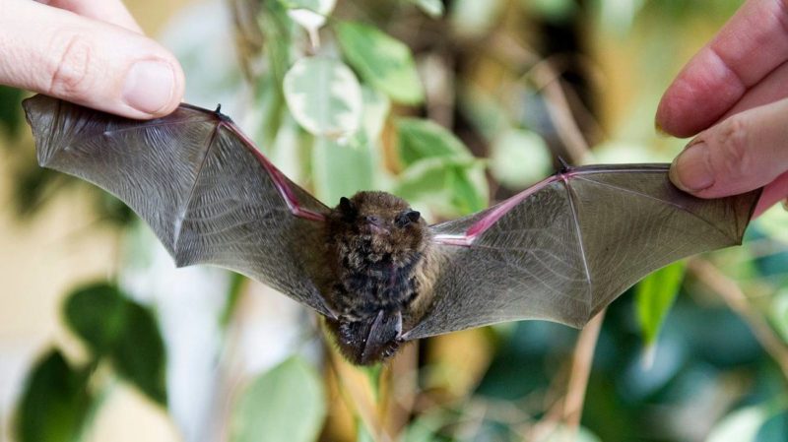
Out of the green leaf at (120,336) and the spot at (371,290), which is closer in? spot at (371,290)
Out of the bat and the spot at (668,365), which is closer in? bat
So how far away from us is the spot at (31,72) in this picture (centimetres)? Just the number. 27.6
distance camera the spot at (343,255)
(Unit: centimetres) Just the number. 30.6
